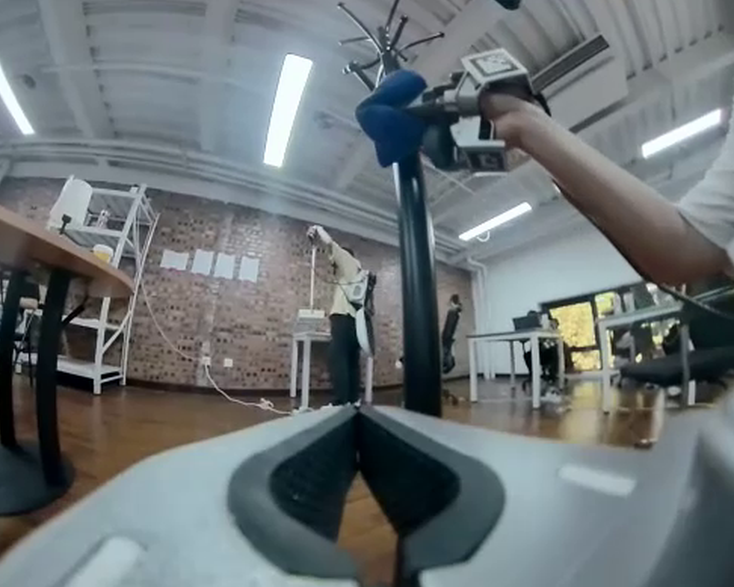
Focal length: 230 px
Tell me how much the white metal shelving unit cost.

Can't tell from the photo.

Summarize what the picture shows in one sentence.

A gripper's-eye view of a brick-walled workspace where an arm with a handheld device holds a blue item by a black coat stand while another person works at a table behind.

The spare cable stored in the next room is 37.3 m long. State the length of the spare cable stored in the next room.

37.3 m

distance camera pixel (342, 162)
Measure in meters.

Approximately 2.58 m

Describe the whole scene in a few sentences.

An indoor workspace with a wooden floor, a brick wall and bright ceiling lights is seen from above a gripper with dark fingers. On the right, an arm reaches in with a device holding something blue near a tall black stand with branching hooks. In the background, a person wearing a backpack-like pack stands by a white table, with shelves on the left and desks on the right.

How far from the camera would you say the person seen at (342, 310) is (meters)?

Approximately 1.86 m

